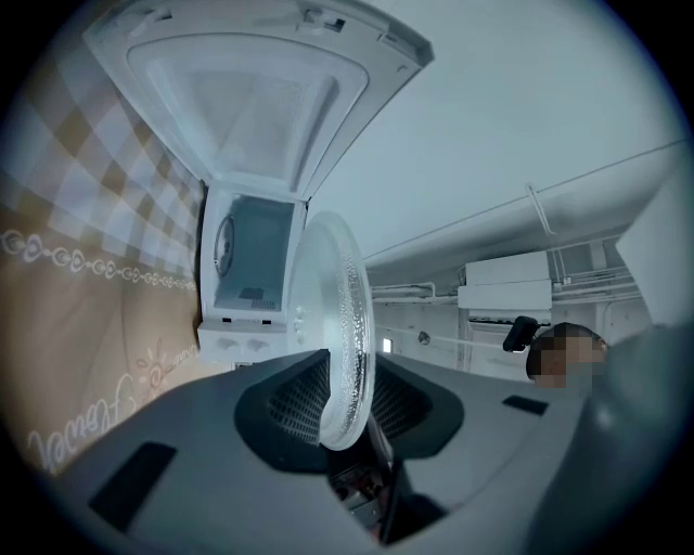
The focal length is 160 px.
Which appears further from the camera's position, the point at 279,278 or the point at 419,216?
the point at 419,216

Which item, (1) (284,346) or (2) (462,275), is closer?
(1) (284,346)

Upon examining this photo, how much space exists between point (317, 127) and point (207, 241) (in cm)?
33.7

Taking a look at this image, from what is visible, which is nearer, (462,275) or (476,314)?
(476,314)

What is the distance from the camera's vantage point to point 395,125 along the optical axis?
0.45 m

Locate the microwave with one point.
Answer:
(255, 260)

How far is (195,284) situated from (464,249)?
2341 mm

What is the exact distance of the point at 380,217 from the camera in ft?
3.75

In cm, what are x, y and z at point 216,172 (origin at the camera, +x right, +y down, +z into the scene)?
(-23.7, -18.3, 21.7)

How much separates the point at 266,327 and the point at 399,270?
9.922 ft

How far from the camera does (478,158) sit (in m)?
0.51

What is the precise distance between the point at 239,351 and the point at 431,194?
109.6 centimetres

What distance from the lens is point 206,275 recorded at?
30.9 centimetres

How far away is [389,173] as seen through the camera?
70.9 cm

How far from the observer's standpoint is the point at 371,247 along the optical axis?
1.84 meters

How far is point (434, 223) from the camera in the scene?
3.807ft

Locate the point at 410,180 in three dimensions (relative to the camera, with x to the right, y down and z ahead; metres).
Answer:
(0.314, -0.481, 0.736)

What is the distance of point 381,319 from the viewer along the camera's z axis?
402.4cm

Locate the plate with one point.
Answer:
(347, 314)
